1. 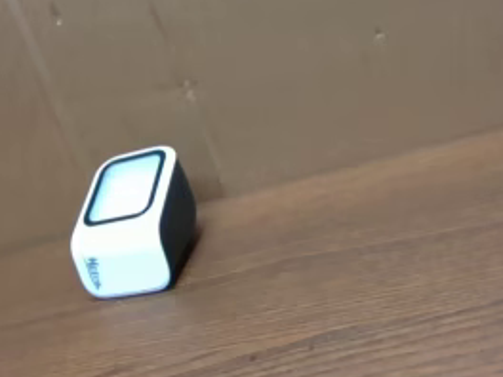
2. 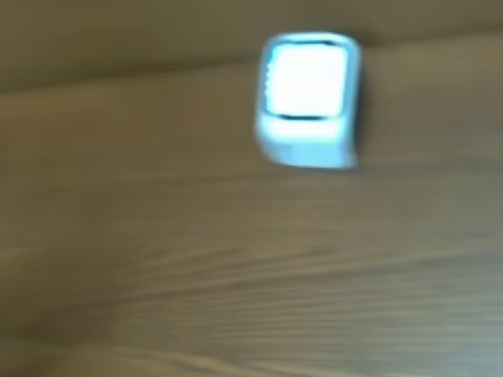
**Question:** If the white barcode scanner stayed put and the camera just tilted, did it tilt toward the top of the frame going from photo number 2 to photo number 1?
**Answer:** yes

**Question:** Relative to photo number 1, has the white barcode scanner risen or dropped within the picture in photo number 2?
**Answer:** risen

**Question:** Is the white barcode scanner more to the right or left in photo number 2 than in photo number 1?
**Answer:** right

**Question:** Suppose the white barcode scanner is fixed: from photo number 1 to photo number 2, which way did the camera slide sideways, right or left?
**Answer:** left

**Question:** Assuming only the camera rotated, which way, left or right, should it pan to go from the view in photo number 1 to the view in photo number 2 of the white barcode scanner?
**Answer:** left

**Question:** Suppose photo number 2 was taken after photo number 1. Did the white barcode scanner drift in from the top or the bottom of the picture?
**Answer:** the bottom

